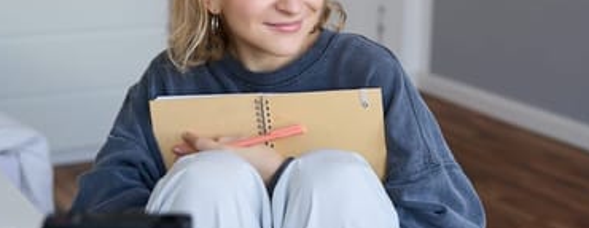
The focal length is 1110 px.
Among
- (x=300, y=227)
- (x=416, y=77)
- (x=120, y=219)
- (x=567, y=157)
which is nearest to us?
(x=120, y=219)

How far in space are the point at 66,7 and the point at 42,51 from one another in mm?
156

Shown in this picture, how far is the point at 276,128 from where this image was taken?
4.21ft

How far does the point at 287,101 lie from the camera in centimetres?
128

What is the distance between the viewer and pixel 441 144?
4.46ft

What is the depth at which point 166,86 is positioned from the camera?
4.70ft

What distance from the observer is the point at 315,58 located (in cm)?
142

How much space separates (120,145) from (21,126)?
1.26 metres

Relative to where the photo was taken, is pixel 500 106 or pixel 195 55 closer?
pixel 195 55

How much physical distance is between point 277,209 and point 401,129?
26 cm

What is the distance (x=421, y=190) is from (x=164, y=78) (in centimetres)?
38

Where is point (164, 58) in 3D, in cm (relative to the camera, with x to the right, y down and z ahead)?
(-17, -7, 147)

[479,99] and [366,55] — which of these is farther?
[479,99]

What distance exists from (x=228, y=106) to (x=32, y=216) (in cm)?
25

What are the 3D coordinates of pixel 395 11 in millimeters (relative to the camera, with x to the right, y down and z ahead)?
(411, -415, 4508)

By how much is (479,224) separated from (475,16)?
3044mm

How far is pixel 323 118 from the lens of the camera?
1288 millimetres

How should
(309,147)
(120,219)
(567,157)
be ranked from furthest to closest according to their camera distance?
(567,157) → (309,147) → (120,219)

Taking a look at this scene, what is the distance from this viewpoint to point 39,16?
3.37 m

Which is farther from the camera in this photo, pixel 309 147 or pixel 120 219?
pixel 309 147

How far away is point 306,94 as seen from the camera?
4.20 feet

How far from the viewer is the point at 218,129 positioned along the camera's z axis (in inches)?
50.7

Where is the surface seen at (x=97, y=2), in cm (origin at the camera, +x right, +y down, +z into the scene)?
(-61, -35, 344)
